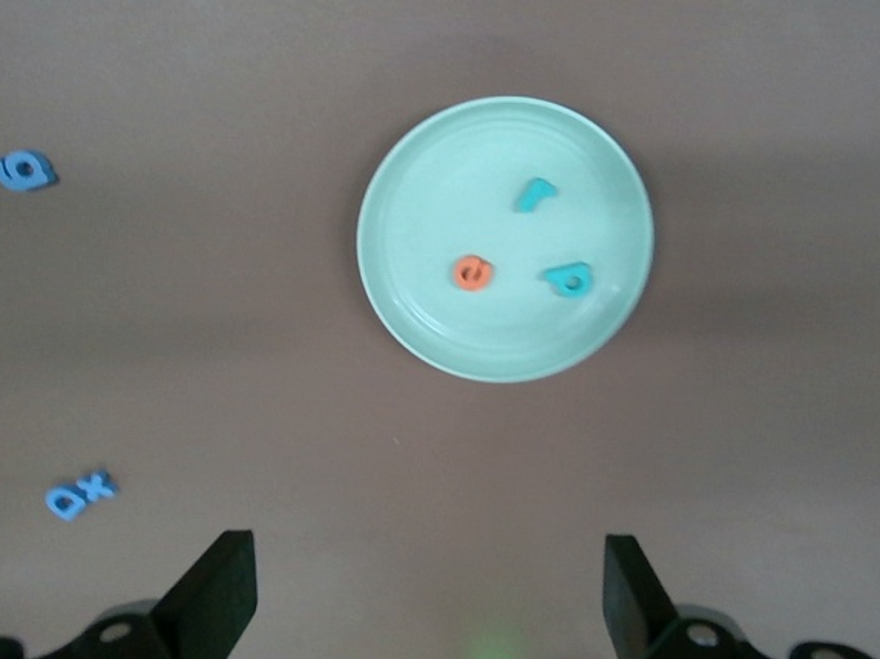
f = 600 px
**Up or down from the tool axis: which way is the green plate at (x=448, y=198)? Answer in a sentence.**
In the end effector's frame, the vertical direction toward the green plate at (x=448, y=198) is up.

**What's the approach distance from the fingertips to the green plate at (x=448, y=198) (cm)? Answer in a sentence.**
In the pointing direction, the distance still to close between the jaws and the green plate at (x=448, y=198) is 25.9 cm.

